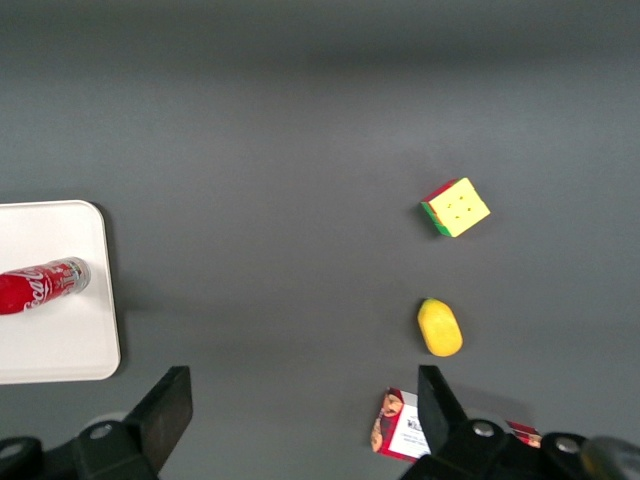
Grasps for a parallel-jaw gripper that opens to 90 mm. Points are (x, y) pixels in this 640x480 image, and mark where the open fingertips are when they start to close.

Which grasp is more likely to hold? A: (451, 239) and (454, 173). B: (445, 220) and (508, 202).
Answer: A

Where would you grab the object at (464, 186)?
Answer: [[427, 224], [476, 190]]

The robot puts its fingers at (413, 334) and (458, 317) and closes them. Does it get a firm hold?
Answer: Yes

